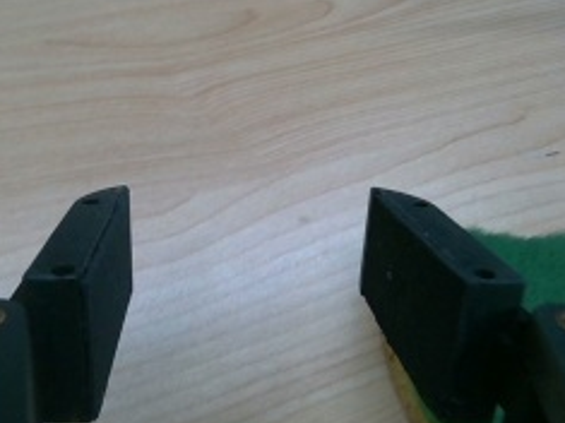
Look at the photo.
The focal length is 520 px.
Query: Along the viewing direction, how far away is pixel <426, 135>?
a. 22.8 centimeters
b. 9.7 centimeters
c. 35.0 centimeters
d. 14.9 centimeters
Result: a
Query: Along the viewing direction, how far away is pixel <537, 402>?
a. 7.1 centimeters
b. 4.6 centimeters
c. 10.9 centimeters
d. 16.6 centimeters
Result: a
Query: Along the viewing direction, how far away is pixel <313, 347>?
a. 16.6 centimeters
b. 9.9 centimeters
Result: a
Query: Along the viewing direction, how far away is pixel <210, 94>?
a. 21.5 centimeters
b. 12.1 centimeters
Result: a
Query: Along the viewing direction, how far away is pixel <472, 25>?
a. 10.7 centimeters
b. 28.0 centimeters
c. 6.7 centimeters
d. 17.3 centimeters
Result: b
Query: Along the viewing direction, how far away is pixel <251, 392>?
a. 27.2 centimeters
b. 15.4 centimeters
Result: b
